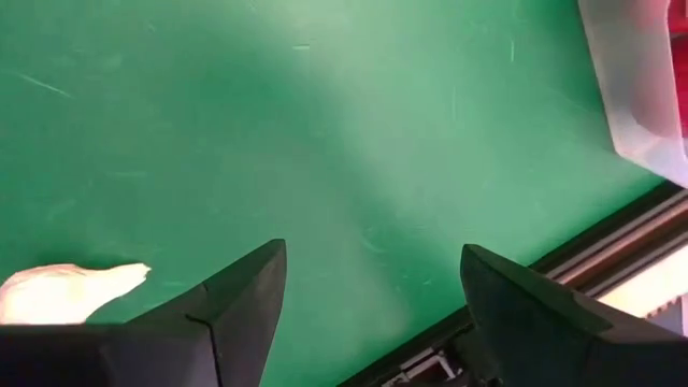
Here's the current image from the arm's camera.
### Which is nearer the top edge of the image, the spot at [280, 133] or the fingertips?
The spot at [280, 133].

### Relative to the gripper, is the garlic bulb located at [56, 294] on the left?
Yes.

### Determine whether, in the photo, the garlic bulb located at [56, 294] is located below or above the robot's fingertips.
Below.

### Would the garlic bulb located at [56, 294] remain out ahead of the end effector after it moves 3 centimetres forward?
Yes.

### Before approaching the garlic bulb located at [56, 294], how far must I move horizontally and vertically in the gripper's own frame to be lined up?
Left: 16.8 centimetres and down: 6.1 centimetres.

